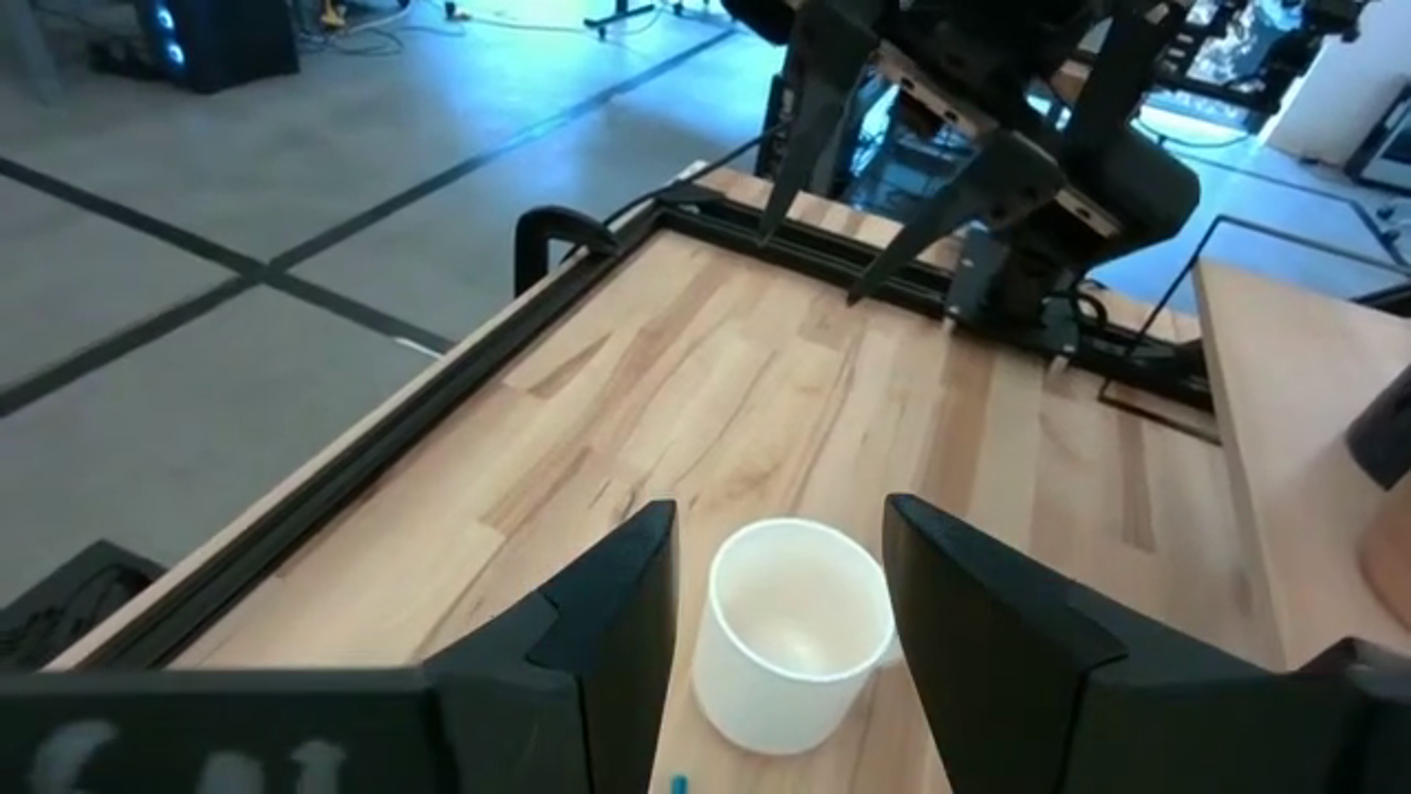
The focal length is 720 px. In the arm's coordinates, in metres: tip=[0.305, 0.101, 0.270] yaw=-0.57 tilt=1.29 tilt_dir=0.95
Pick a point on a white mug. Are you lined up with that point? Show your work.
White mug: at (796, 631)
Spot straight below the gripper: below the image
Gap right in the image ≈ 0.077 m
Gap up in the image ≈ 0.168 m
Image right, in the arm's axes = (cos(yaw), sin(yaw)) = (cos(-0.57), sin(-0.57)) = (0.842, -0.540)
Image up, in the arm's axes = (-sin(yaw), cos(yaw)) = (0.540, 0.842)
Move = gap right × image right + gap up × image up = 0.077 × (0.842, -0.540) + 0.168 × (0.540, 0.842) = (0.156, 0.100) m
New position = tip + move = (0.305, 0.101) + (0.156, 0.100) = (0.461, 0.201) m
Length of the move = √(0.156² + 0.100²) = 0.185 m
Lined up (within 0.02 m)? 0.185 ≥ 0.02, so no
